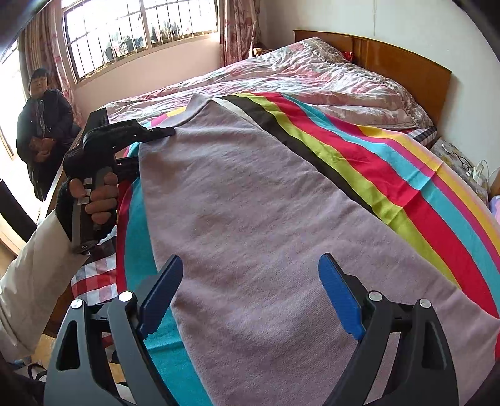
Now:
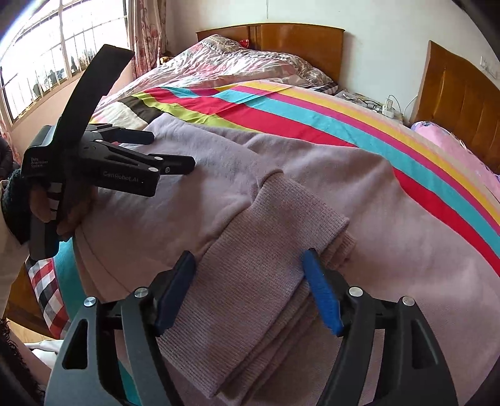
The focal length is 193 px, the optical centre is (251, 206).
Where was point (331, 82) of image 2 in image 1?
[432, 125]
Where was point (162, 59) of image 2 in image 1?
[256, 50]
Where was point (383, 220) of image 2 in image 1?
out of view
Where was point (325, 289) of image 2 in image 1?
on the gripper
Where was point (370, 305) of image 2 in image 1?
on the gripper
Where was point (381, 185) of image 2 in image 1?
out of view
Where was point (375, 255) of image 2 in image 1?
out of view
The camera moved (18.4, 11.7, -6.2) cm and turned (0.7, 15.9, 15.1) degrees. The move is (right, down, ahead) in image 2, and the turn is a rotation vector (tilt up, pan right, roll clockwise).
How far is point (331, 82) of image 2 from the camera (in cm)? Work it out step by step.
Match in image 1: (432, 125)
Lens distortion: too large to triangulate
Estimated depth ~ 108.2 cm
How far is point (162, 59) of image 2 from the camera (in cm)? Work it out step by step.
Match in image 1: (256, 50)
Lens distortion: too large to triangulate
Estimated depth ~ 136.6 cm
